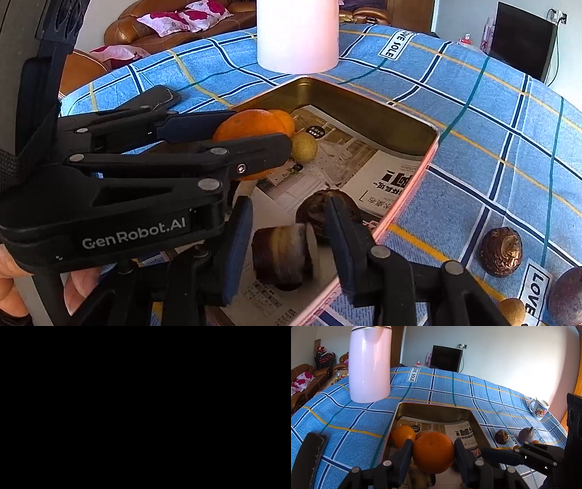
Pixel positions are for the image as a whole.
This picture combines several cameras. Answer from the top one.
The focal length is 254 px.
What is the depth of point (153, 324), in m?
0.101
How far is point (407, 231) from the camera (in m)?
0.157
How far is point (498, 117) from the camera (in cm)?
25.4
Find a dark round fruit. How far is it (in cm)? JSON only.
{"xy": [318, 208], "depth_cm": 15.1}
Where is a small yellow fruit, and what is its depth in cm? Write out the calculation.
Location: (304, 146)
Opposite edges: (304, 131), (305, 163)
Size in pixels = √((305 - 304)² + (163 - 131)²) = 32 px
True size ≈ 2.7 cm
Distance from the camera = focal length × true size / size in pixels = 254 × 2.7 / 32 = 21.4 cm
